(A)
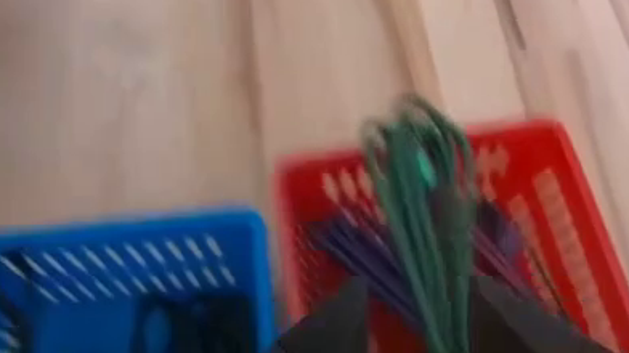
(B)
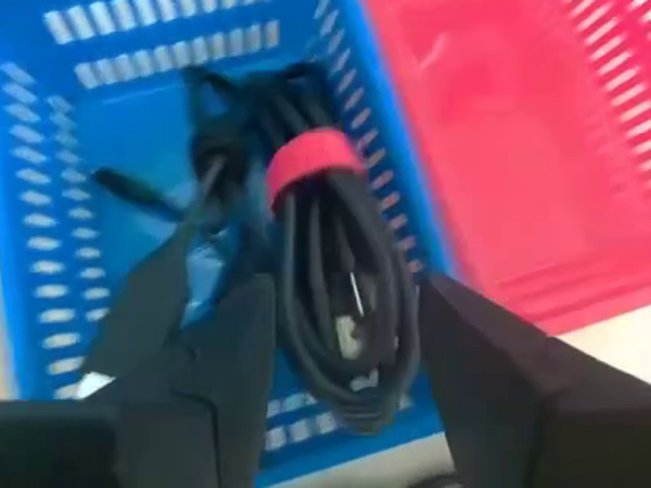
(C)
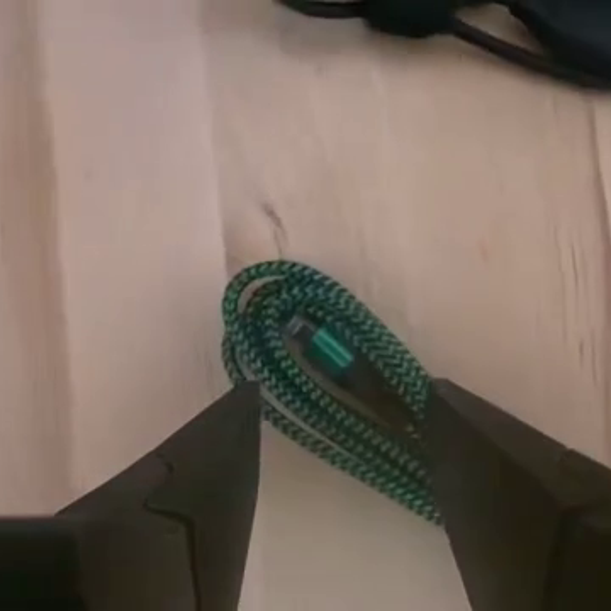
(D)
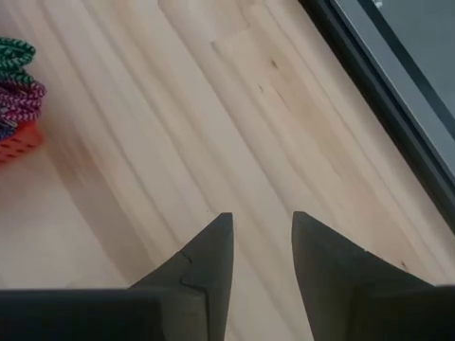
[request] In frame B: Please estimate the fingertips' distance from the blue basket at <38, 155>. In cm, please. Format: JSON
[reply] {"result_cm": 10.9}
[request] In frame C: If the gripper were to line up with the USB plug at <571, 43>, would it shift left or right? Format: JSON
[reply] {"result": "right"}
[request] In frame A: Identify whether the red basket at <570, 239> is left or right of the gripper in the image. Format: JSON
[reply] {"result": "right"}
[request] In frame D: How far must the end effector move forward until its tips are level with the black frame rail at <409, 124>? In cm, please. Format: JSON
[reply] {"result_cm": 19.4}
